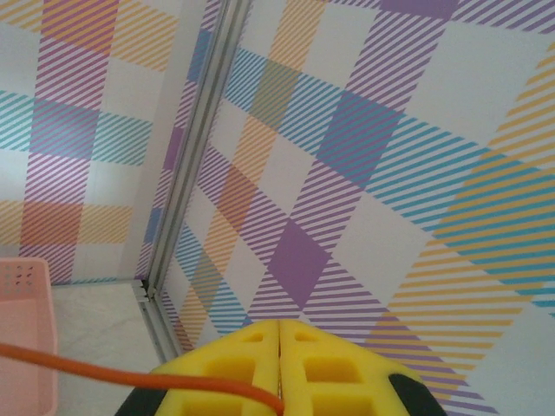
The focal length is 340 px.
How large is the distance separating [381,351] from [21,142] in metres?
0.58

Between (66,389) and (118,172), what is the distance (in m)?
0.35

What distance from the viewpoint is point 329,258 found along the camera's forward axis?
406 millimetres

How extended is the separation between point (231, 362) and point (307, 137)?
15.56 inches

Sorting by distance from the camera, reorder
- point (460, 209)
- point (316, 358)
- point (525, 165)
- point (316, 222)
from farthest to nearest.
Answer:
1. point (316, 222)
2. point (460, 209)
3. point (525, 165)
4. point (316, 358)

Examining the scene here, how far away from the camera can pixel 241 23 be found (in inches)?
22.14

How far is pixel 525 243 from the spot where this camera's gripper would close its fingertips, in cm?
25.1

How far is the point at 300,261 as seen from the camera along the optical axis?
443 millimetres

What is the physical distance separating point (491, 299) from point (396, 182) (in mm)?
132

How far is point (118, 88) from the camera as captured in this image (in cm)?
54.8

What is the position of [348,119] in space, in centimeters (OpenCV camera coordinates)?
(8.6, -10.4, 39.2)

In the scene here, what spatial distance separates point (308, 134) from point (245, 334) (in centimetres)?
38.5

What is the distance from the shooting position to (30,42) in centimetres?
46.1

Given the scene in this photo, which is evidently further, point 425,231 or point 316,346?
point 425,231

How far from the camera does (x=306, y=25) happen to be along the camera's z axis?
451 millimetres

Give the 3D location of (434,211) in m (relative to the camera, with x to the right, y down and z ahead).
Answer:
(0.147, 0.002, 0.311)

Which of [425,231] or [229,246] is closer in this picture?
[425,231]

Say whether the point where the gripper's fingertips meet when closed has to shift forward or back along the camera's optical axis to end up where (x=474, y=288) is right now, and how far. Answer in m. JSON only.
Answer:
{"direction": "forward", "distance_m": 0.189}

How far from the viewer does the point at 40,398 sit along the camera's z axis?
44.7 cm

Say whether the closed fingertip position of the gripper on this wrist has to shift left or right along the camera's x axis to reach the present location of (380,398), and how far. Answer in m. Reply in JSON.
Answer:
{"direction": "right", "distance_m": 0.016}

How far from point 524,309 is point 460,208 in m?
0.09

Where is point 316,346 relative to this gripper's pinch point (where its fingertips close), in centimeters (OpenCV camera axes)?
(0.8, -0.5, -1.9)

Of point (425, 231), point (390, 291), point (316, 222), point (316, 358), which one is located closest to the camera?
point (316, 358)

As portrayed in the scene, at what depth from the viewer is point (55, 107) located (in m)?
0.51

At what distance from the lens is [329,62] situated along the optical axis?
0.42m

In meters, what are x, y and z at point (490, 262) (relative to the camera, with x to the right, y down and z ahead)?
(0.176, 0.043, 0.274)

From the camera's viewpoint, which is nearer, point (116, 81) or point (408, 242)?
point (408, 242)
